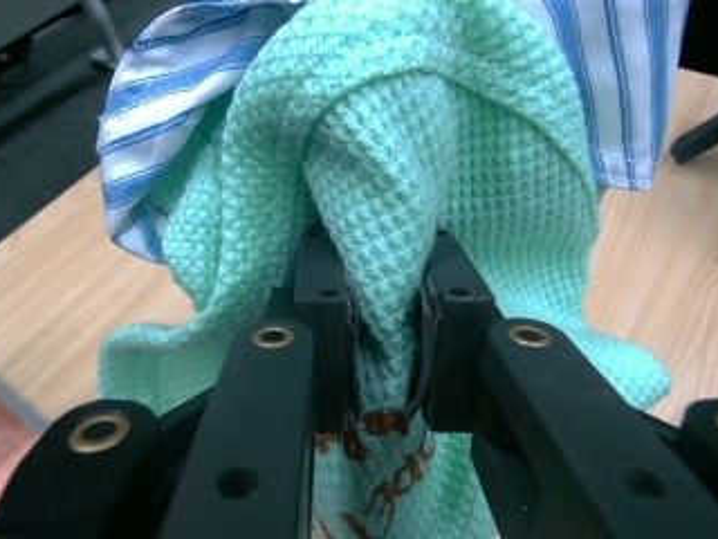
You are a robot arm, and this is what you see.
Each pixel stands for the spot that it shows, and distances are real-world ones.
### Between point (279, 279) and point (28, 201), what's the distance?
roughly 141.4 centimeters

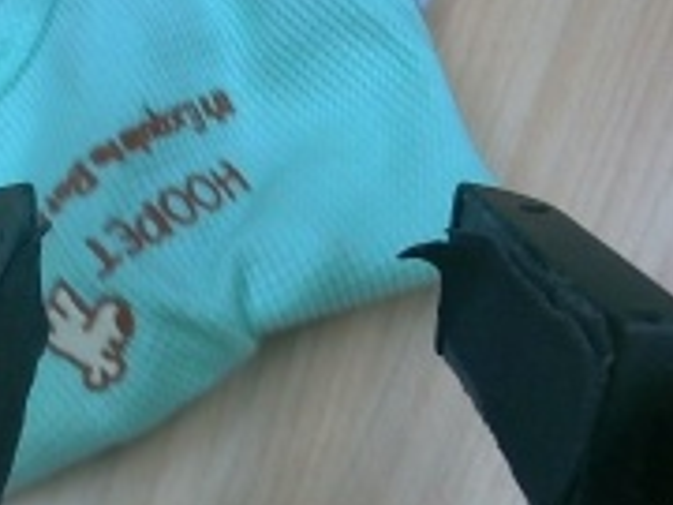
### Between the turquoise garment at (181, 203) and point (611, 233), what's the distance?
roughly 9.8 centimeters

